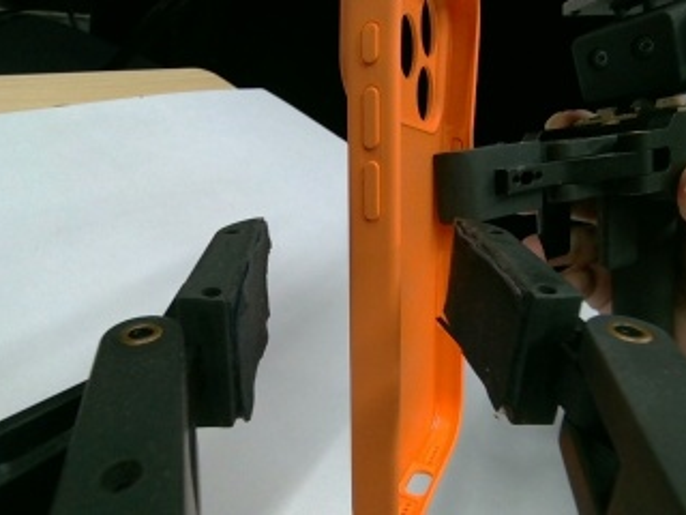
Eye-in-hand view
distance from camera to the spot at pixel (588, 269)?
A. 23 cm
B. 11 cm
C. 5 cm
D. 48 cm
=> A
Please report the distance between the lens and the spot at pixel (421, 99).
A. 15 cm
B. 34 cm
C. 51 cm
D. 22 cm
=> A
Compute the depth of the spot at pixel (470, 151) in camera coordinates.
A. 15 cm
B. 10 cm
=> A
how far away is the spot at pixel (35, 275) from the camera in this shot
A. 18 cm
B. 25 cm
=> B
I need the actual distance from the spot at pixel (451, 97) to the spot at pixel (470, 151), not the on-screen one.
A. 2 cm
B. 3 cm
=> B
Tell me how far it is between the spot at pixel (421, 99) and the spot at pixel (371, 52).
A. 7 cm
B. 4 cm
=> A
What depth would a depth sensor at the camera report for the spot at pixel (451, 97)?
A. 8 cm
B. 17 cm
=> B
